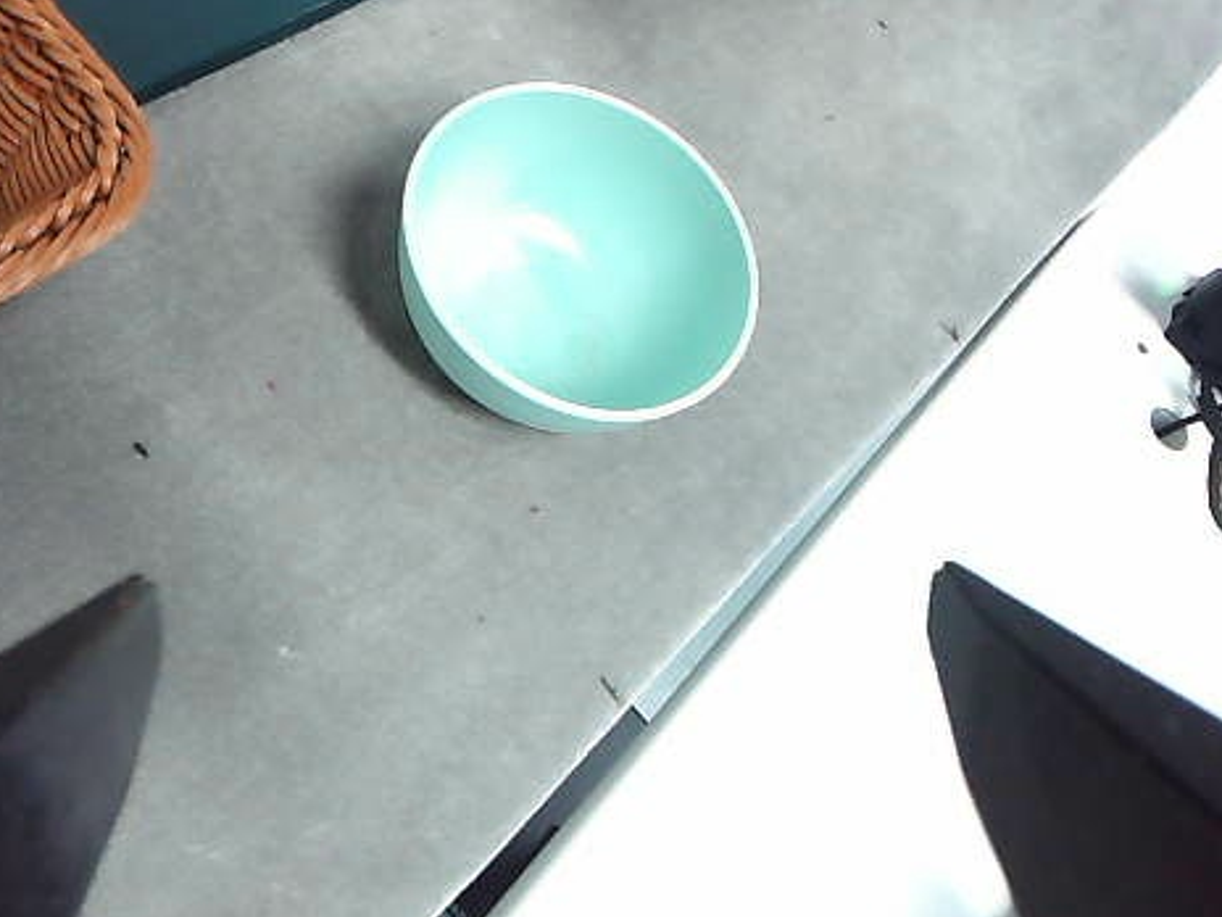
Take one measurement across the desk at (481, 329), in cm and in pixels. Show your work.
Actual span: about 25.7 cm
Edge pixels: (214, 78), (757, 589)
Span in pixels = sqrt((757 - 214)^2 + (589 - 78)^2) = 746 px
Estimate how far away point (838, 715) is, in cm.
39.6
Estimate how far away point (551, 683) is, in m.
0.364
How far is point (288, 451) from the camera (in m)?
0.365
